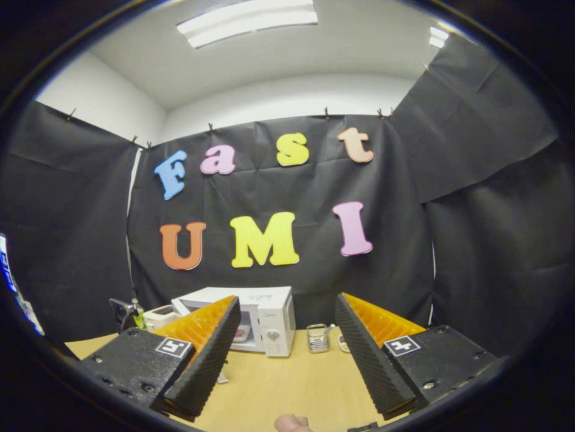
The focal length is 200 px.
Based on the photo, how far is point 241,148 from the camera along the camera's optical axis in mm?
1080

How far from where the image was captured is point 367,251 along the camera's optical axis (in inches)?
33.69

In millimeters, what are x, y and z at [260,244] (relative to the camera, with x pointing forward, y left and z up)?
(955, 136, -158)

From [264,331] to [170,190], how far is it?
1.027 meters

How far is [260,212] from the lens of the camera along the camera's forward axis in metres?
0.999

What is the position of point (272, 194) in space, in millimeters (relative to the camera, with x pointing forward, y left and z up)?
(1017, 79, 127)

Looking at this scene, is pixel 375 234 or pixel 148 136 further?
pixel 148 136

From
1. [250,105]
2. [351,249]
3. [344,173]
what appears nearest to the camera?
[351,249]

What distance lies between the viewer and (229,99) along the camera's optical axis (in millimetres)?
1590

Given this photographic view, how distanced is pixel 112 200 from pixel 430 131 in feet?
5.993

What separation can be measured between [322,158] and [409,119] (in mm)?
601

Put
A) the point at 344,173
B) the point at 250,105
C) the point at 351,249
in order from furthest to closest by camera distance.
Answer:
the point at 250,105 → the point at 344,173 → the point at 351,249

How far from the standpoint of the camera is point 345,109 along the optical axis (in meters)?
1.115

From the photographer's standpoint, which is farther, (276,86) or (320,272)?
(276,86)

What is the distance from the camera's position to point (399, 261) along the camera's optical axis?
86.3cm

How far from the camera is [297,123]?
1089mm

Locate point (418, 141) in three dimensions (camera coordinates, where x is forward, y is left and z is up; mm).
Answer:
(808, -708, 455)

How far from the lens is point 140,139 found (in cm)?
109.5

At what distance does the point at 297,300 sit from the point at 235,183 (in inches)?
30.13

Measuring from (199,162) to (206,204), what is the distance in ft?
1.066

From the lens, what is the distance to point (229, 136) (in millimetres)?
1105

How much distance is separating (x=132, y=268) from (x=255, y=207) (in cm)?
89.5

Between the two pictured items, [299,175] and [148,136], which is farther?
[148,136]
